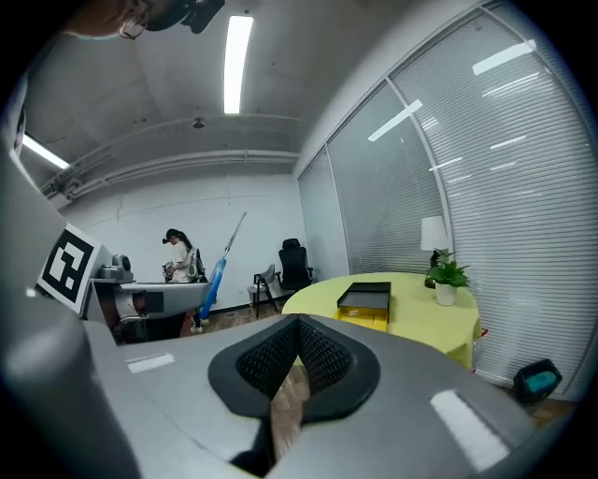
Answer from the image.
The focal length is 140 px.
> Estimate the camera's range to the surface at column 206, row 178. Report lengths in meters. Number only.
2.366
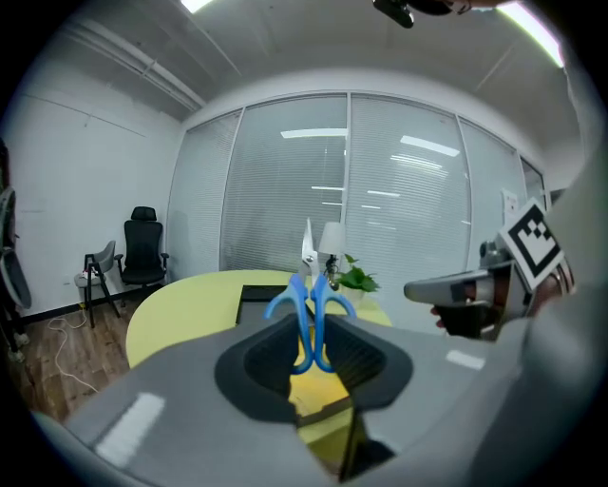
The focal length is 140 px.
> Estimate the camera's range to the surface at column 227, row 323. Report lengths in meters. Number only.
0.374
